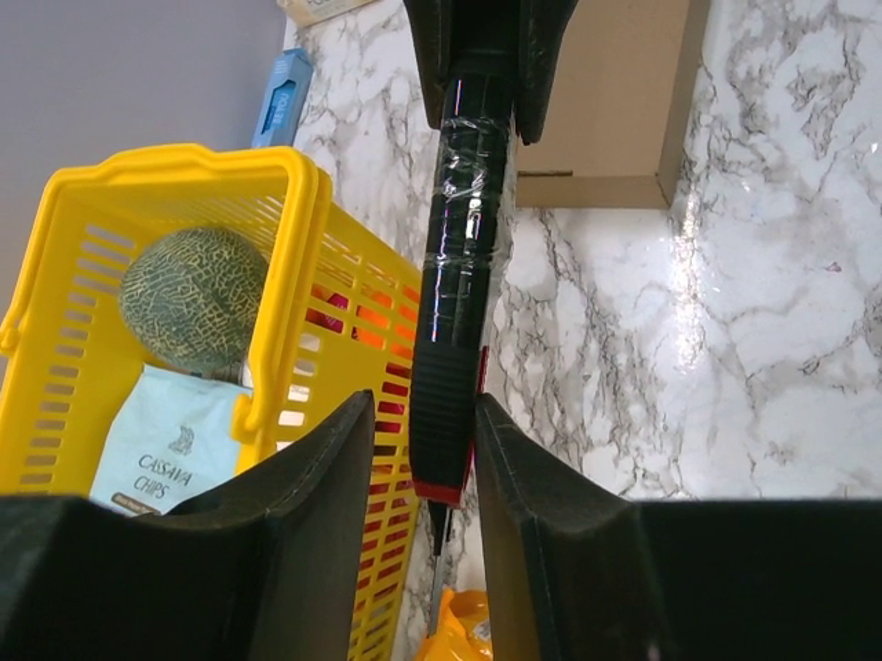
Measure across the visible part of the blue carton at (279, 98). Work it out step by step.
Physical size ≈ 4.9 cm
Edge pixels: (265, 94), (303, 105)
Size in pixels = √((303 - 265)² + (105 - 94)²) = 40 px
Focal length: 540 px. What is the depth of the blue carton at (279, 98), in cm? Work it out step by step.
Depth = focal length × physical size / size in pixels = 540 × 4.9 / 40 = 66.2 cm
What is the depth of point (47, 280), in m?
0.450
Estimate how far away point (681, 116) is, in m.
0.403
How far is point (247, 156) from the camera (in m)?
0.313
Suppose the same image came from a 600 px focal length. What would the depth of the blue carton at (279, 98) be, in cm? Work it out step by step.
Depth = focal length × physical size / size in pixels = 600 × 4.9 / 40 = 73.5 cm
